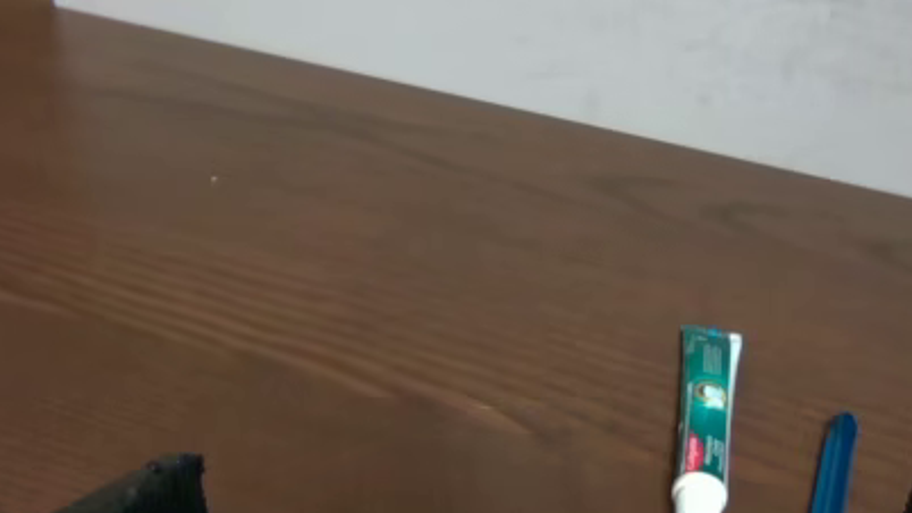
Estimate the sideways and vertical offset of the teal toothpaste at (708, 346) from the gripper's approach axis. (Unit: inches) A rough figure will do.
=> Right 3 inches, down 6 inches
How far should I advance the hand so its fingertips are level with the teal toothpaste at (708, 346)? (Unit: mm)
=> 237 millimeters
